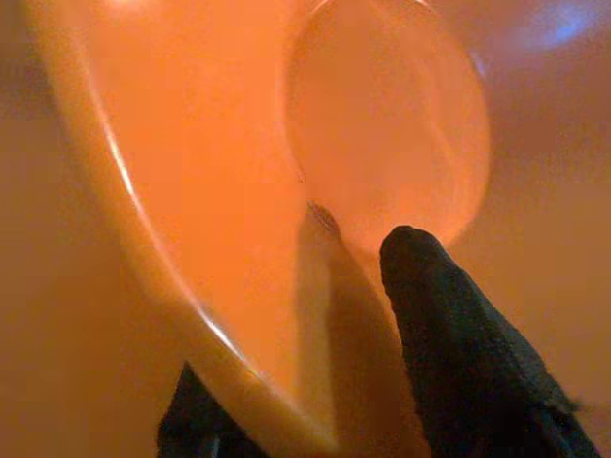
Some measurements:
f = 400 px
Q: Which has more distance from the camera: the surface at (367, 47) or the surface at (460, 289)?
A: The surface at (367, 47).
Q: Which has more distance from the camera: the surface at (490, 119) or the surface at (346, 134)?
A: The surface at (490, 119).
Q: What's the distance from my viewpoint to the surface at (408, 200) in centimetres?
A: 12.3 cm.
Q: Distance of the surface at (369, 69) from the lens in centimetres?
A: 12.2 cm.
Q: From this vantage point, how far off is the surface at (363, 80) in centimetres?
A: 12.1 cm.
